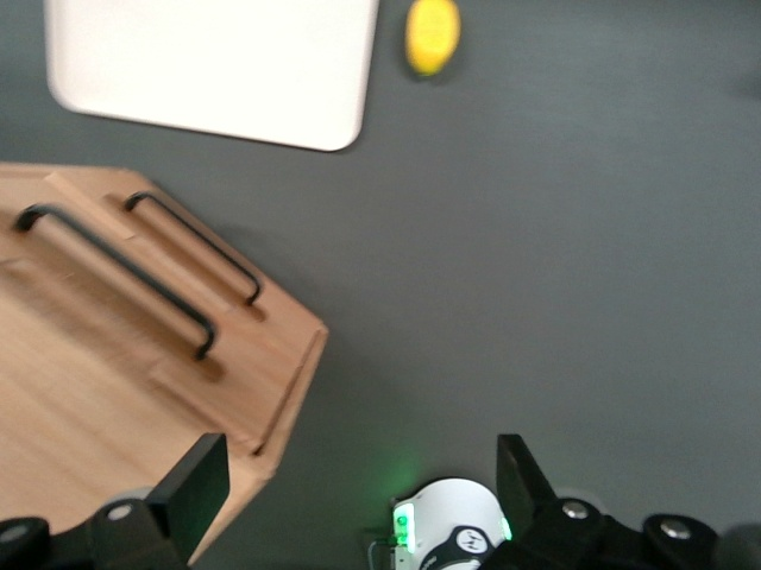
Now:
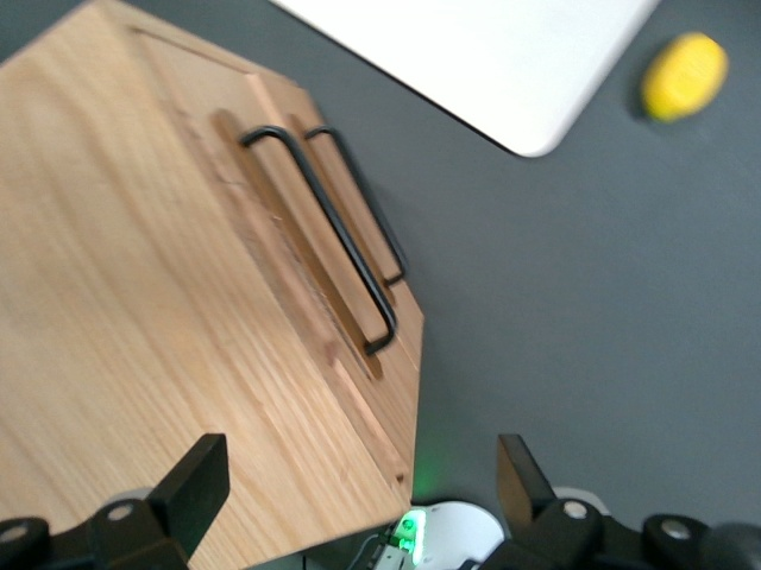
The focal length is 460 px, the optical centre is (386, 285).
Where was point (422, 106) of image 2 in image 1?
[238, 144]
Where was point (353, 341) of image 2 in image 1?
[180, 352]
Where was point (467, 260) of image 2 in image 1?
[338, 257]
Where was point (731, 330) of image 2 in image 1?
[590, 222]
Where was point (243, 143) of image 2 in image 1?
[21, 228]
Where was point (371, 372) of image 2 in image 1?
[209, 373]
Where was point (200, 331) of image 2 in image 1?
[22, 390]
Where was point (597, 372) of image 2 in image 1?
[497, 307]
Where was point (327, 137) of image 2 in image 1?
[147, 200]
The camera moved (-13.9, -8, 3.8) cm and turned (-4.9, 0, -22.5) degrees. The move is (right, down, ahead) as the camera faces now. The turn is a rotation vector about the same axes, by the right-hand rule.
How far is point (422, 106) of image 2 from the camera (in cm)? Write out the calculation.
In image 1: (238, 144)
Lens distortion: small
Without the rotation = (238, 144) rotated by (4.9, 0, 22.5) degrees = (308, 52)
Parallax in x = 308 - 422 = -114 px
Pixels from centre = 308 - 386 = -78 px
Depth = (focal length * move right - pixels from centre * move ahead) / parallax = (460 * (-13.9) - (-78) * 3.8) / (-114) = (-6394 - (-296.4)) / (-114) = -6097.6 / (-114) = 53.5 cm
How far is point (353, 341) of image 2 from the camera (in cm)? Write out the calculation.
In image 1: (180, 352)
Lens distortion: small
Without the rotation = (180, 352) rotated by (4.9, 0, 22.5) degrees = (178, 230)
Parallax in x = 178 - 353 = -175 px
Pixels from centre = 178 - 386 = -208 px
Depth = (focal length * move right - pixels from centre * move ahead) / parallax = (460 * (-13.9) - (-208) * 3.8) / (-175) = (-6394 - (-790.4)) / (-175) = -5603.6 / (-175) = 32.0 cm
